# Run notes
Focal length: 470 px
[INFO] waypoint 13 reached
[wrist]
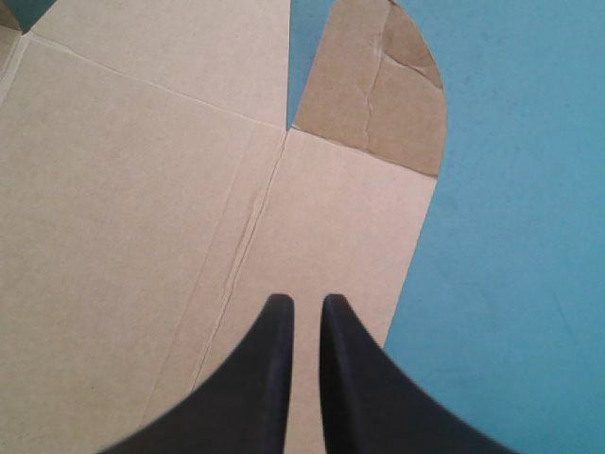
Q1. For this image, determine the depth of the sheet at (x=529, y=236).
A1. 28.8 cm.

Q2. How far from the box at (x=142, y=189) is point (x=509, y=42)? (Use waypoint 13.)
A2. 25.4 cm.

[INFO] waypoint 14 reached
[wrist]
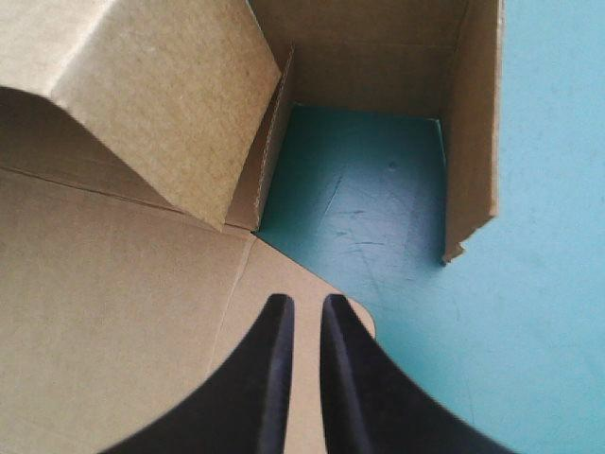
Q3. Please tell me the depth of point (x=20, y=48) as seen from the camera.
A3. 12.7 cm.

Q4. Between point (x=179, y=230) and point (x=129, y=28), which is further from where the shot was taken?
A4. Point (x=179, y=230).

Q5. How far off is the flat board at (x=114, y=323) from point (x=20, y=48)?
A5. 23.9 cm.

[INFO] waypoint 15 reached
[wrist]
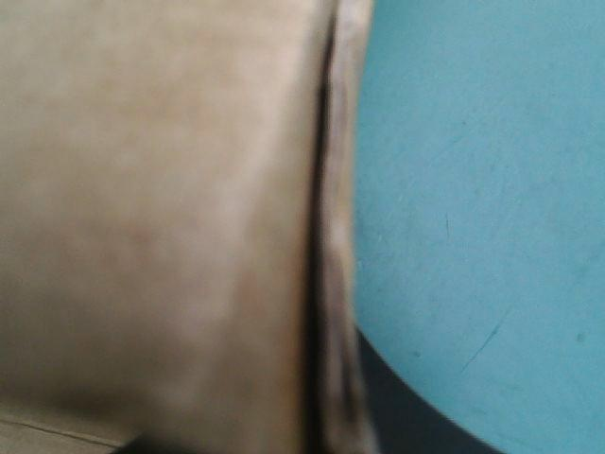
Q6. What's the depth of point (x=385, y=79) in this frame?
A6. 25.0 cm.

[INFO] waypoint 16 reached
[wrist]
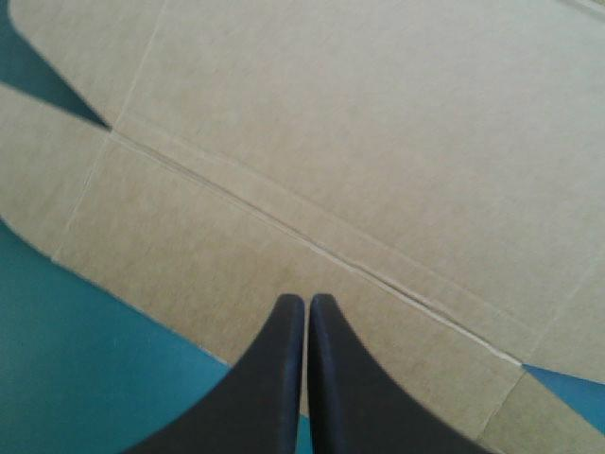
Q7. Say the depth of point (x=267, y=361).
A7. 8.5 cm.

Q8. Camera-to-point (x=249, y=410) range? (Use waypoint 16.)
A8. 7.0 cm.

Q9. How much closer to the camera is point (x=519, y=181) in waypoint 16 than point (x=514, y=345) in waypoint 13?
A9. 5.3 cm.

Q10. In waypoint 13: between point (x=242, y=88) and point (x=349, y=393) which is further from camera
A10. Point (x=242, y=88).

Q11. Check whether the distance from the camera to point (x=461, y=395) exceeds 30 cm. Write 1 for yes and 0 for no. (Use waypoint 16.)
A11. 0

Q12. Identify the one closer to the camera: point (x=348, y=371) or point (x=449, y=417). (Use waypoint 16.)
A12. Point (x=348, y=371).

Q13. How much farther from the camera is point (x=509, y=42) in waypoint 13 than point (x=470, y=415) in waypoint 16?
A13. 8.6 cm.

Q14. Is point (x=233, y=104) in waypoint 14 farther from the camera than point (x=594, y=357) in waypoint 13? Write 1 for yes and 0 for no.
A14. 0

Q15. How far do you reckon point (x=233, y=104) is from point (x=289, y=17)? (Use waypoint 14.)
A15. 5.5 cm.

